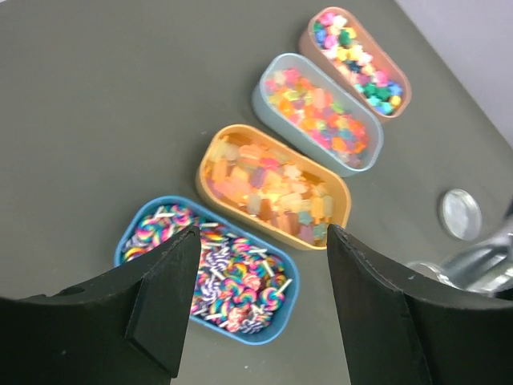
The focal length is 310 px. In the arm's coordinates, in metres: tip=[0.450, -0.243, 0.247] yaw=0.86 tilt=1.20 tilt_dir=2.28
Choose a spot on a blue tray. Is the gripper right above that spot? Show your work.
Blue tray: at (273, 330)
Spot straight below the gripper: (193, 265)
Error right in the picture ~ 0.085 m
Error up in the picture ~ -0.068 m
Picture right, in the arm's axes = (cos(yaw), sin(yaw)) = (cos(0.86), sin(0.86)) = (0.652, 0.758)
Picture up, in the arm's axes = (-sin(yaw), cos(yaw)) = (-0.758, 0.652)
Move = error right * picture right + error up * picture up = 0.085 * (0.652, 0.758) + (-0.068) * (-0.758, 0.652) = (0.107, 0.020) m
Target = tip + move = (0.450, -0.243) + (0.107, 0.020) = (0.557, -0.223) m
Length of the move = sqrt(0.107**2 + 0.020**2) = 0.109 m
Lined up (within 0.02 m)? 0.109 >= 0.02, so no
